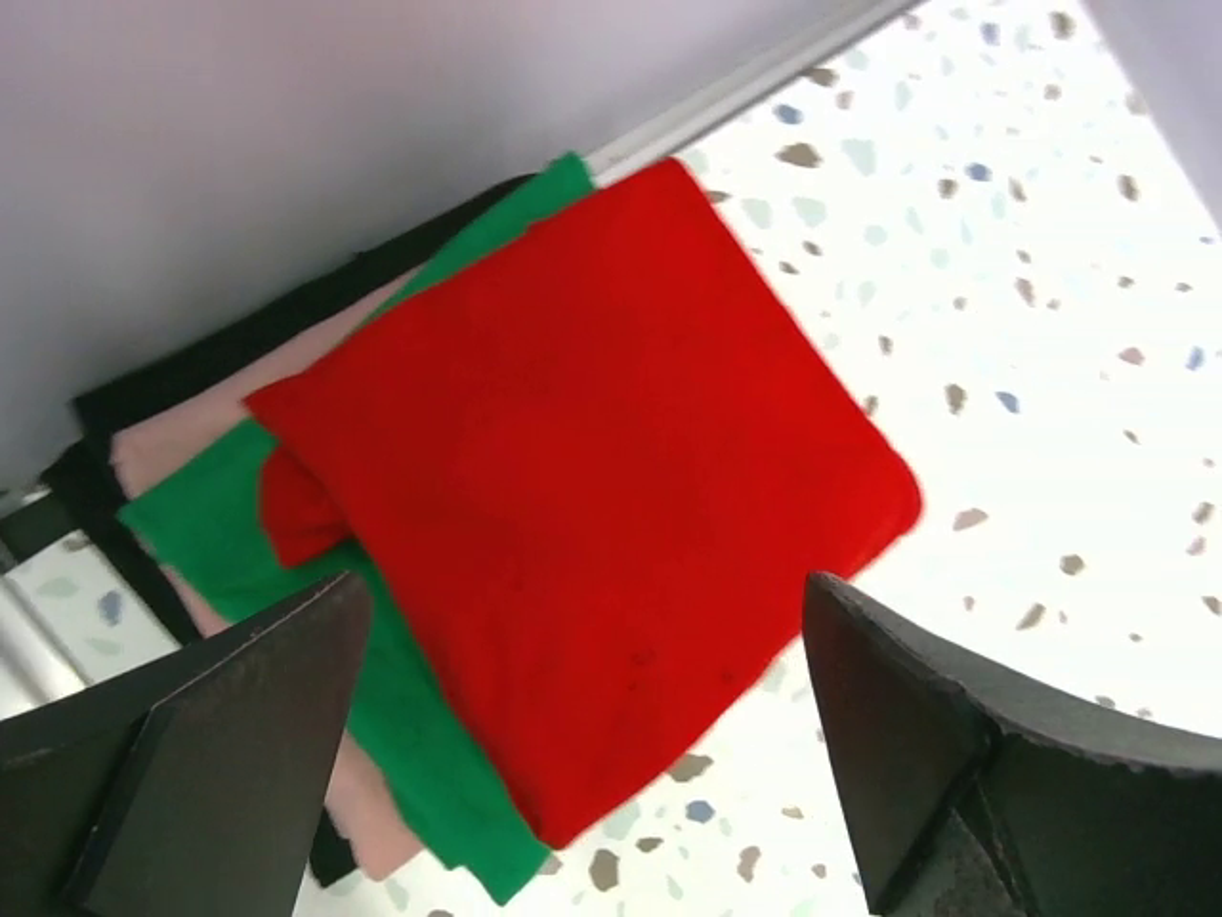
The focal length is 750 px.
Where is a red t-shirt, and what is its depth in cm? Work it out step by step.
Pixel: (592, 490)
Edges: (430, 290), (733, 698)
Size in pixels = √((733 - 430)² + (698 - 290)²) = 508 px
Physical size ≈ 19.4 cm
Distance from the camera = focal length · physical size / size in pixels = 750 · 19.4 / 508 = 28.6 cm
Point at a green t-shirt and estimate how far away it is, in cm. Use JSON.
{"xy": [220, 526], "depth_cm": 26.7}
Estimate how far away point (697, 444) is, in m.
0.307
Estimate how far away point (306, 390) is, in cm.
27.3
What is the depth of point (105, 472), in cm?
31.5
